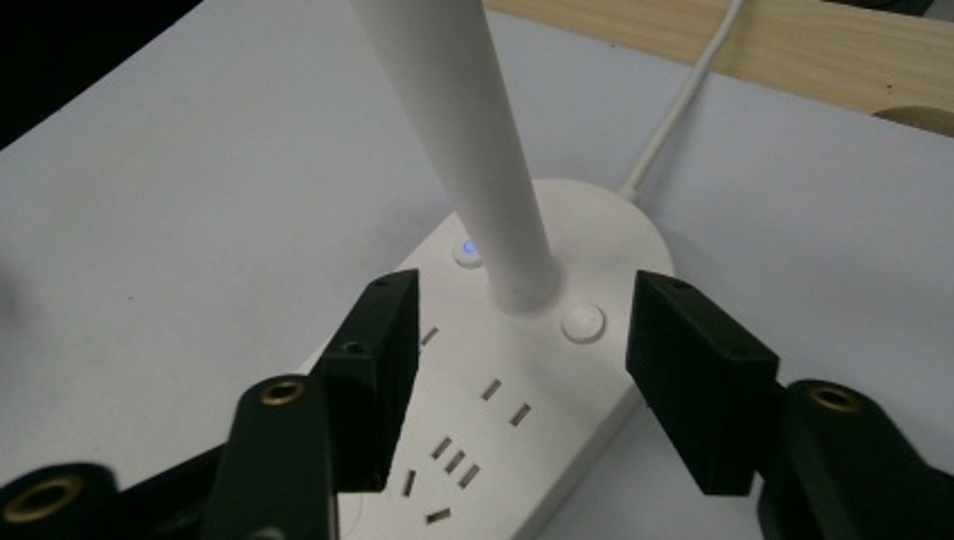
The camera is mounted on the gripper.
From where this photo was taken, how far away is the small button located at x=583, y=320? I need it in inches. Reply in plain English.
6.4 in from the camera.

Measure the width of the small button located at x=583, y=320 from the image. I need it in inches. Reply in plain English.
I'd say 0.5 in.

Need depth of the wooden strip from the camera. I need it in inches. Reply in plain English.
9.6 in, roughly.

